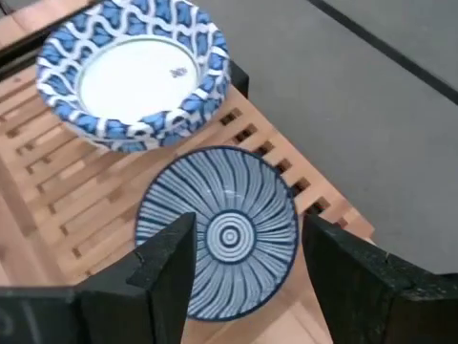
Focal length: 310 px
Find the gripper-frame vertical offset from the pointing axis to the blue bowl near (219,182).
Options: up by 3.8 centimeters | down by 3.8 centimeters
down by 3.8 centimeters
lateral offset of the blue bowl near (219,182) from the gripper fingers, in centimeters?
left by 1.4 centimeters
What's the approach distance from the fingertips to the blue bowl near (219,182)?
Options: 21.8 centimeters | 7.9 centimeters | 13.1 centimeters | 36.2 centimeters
13.1 centimeters
